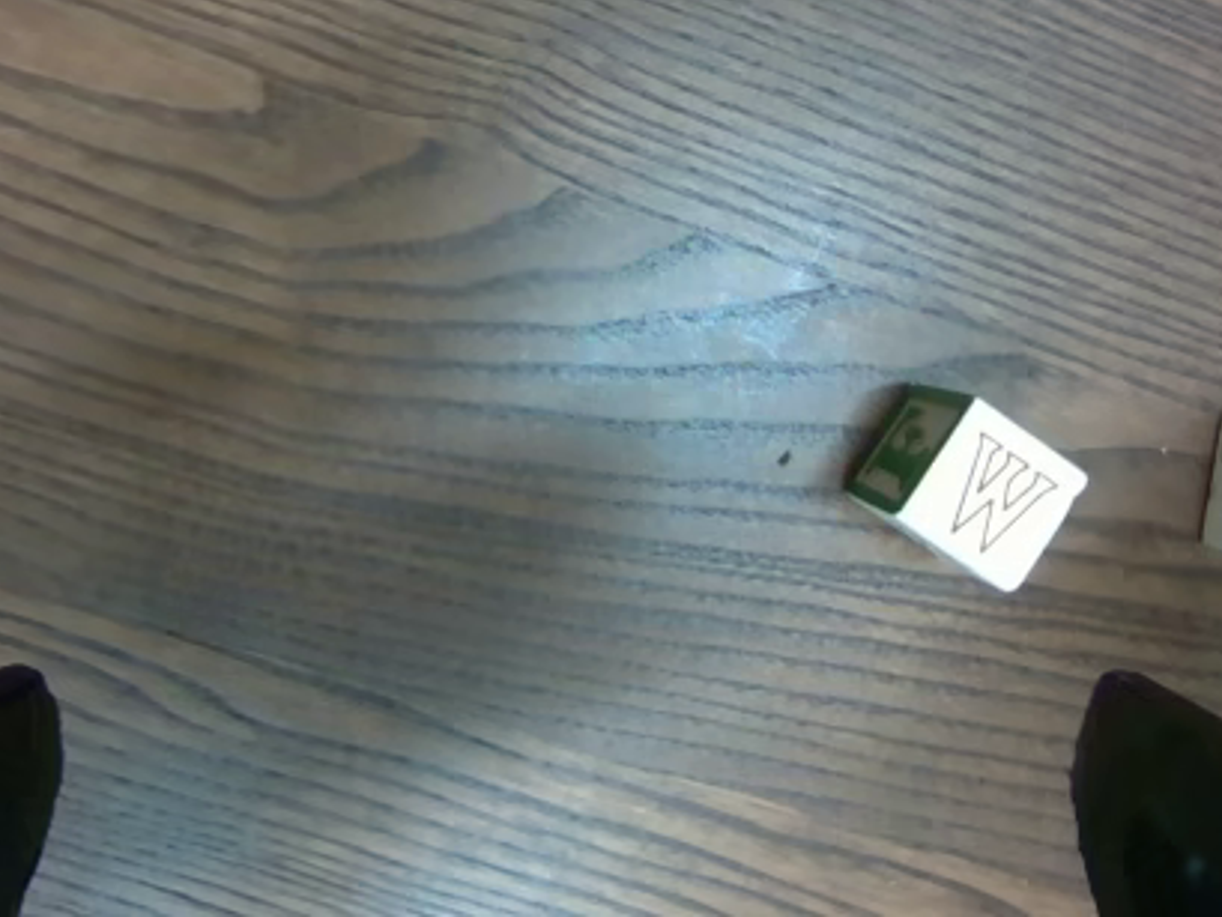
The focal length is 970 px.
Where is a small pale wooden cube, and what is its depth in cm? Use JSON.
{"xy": [963, 482], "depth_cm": 19.5}
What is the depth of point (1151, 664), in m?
0.235
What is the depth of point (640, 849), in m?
0.225
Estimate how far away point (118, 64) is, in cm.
20.4
